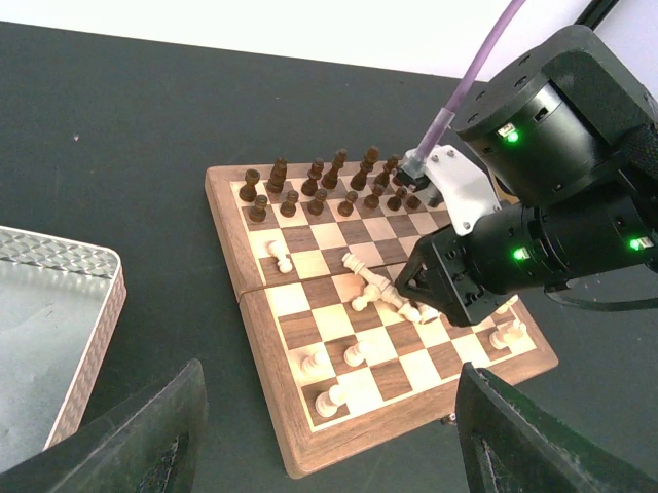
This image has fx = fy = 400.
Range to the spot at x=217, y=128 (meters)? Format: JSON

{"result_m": 0.472}

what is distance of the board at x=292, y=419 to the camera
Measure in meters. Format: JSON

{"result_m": 0.288}

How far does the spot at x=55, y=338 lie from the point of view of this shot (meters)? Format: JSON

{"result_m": 0.288}

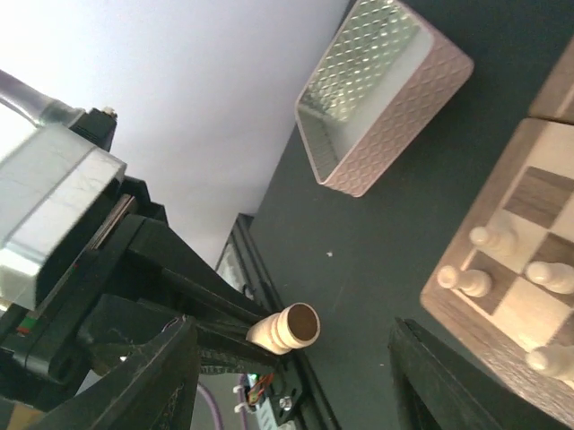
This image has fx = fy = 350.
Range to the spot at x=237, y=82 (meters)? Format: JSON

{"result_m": 0.601}

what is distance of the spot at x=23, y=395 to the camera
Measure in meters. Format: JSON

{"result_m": 0.124}

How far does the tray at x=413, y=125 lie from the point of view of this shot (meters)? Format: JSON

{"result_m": 0.326}

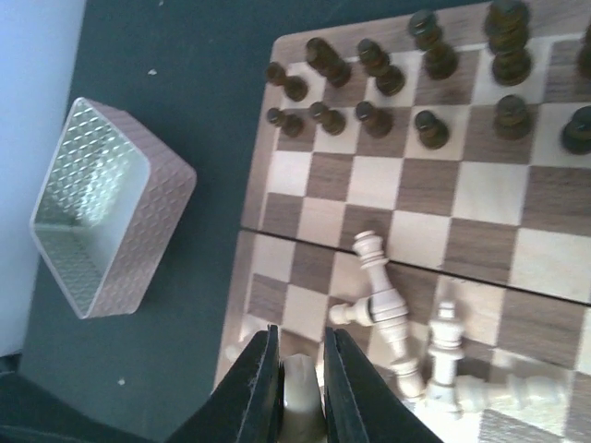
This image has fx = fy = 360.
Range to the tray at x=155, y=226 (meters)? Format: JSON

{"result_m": 0.330}

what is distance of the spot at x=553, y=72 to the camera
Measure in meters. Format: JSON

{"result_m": 0.167}

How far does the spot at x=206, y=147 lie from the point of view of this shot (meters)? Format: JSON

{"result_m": 0.334}

